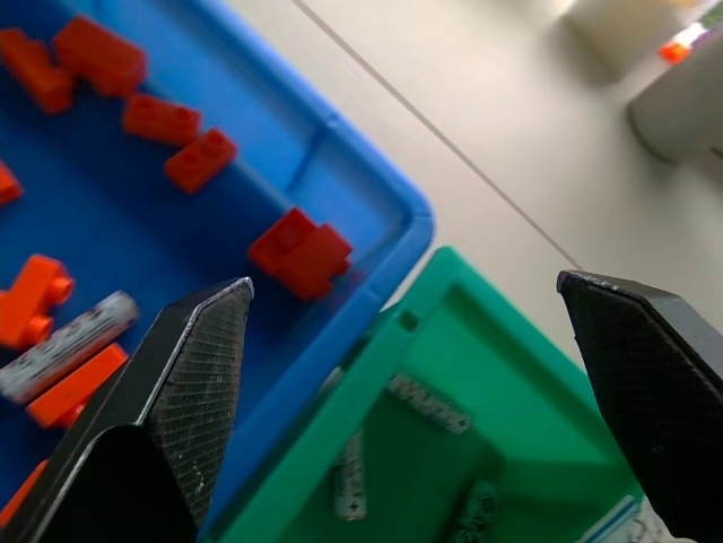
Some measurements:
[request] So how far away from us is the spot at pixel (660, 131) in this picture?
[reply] 36.9 centimeters
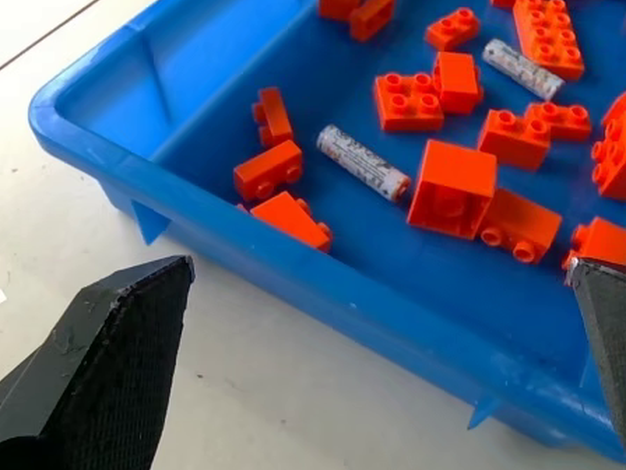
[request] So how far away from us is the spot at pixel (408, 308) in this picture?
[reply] 15.9 centimeters
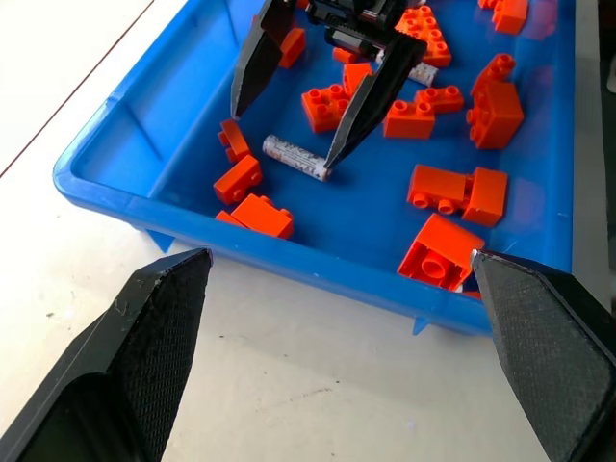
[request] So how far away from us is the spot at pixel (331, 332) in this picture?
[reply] 19.7 centimeters
